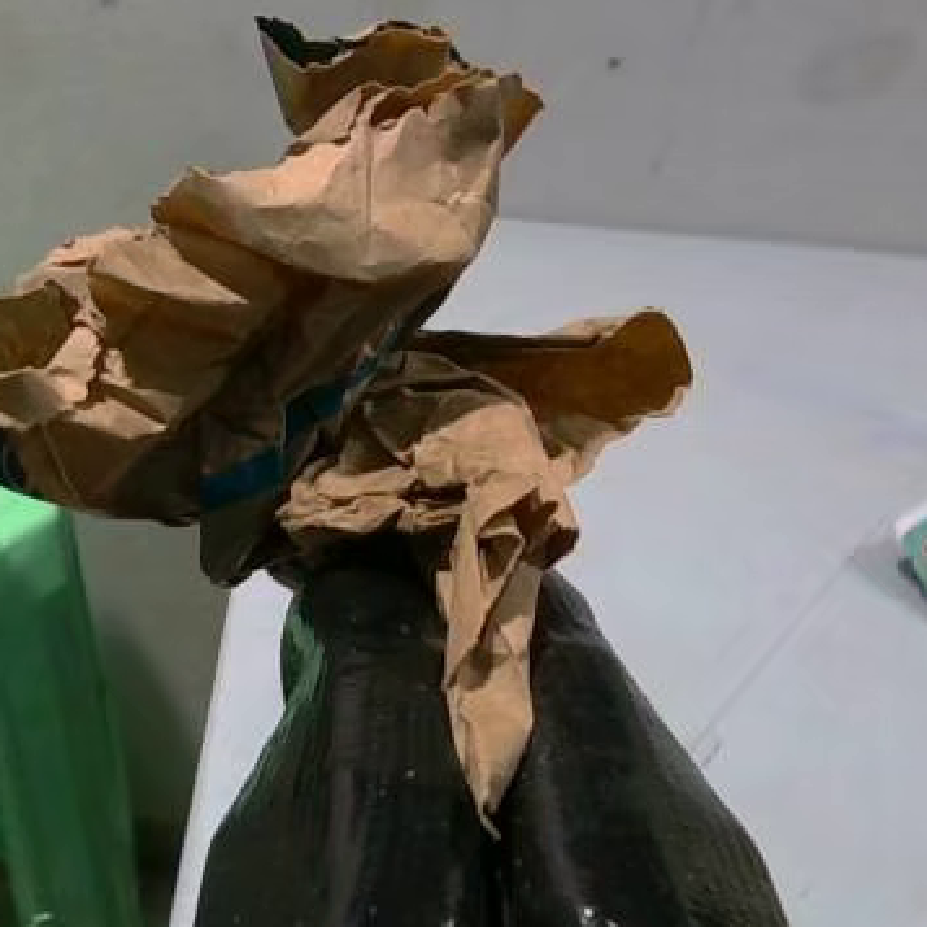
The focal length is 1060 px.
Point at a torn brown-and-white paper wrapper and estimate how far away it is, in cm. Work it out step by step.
Position in the image: (227, 370)
Edge pixels: (168, 521), (467, 62)
Size in the image = sqrt((467 - 168)**2 + (521 - 62)**2) = 548 px
True size ~ 5.3 cm
Depth = focal length * true size / size in the image = 1060 * 5.3 / 548 = 10.3 cm
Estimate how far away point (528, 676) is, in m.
0.071
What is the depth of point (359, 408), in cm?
10.2
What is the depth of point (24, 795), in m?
0.650
